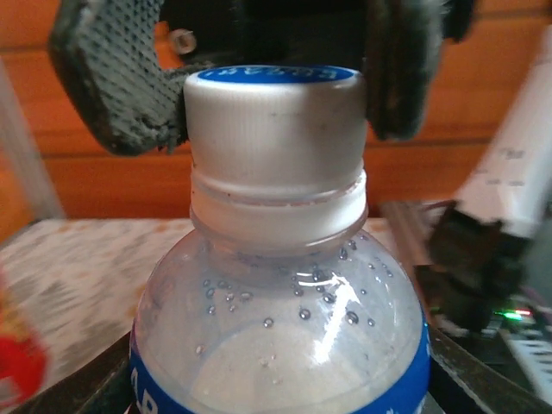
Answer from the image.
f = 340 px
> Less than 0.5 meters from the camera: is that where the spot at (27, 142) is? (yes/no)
No
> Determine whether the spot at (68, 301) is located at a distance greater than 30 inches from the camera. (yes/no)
No
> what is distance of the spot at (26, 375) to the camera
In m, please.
The spot at (26, 375) sits about 0.345 meters away.
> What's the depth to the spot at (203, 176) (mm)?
It's roughly 62 millimeters from the lens.
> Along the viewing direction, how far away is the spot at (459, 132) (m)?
0.613 meters from the camera.
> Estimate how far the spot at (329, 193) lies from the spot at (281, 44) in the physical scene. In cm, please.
About 6.3 centimeters.
